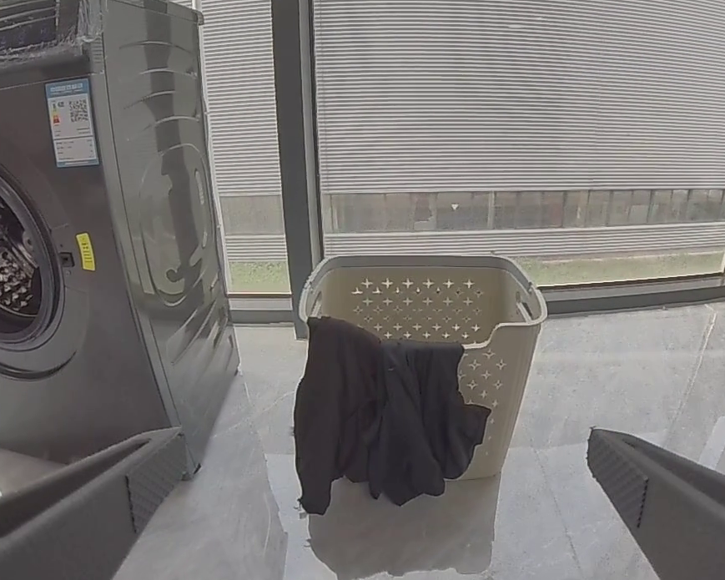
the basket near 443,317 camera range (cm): 88.6
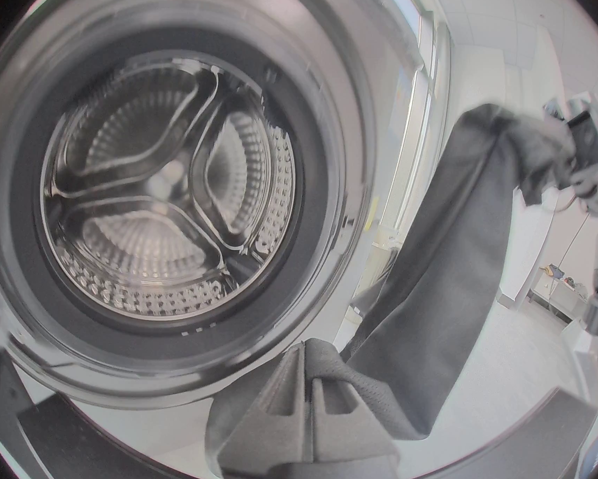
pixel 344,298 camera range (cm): 34.1
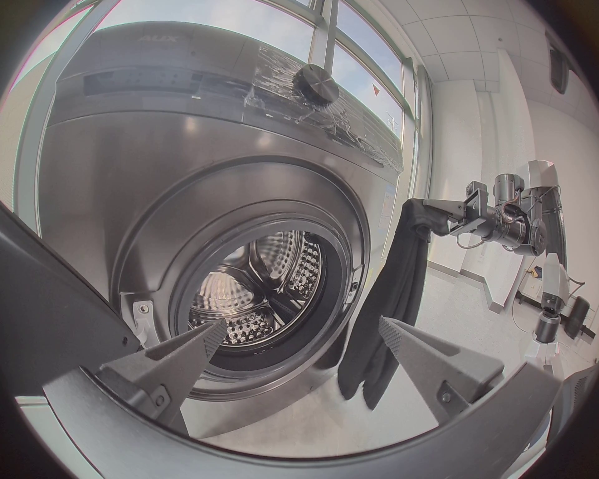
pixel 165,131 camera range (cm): 9.6
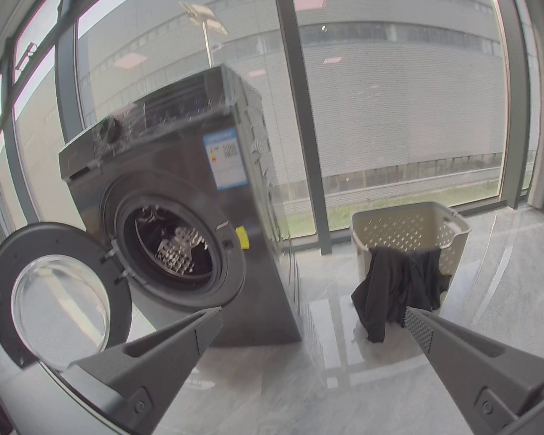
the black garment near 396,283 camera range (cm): 47.4
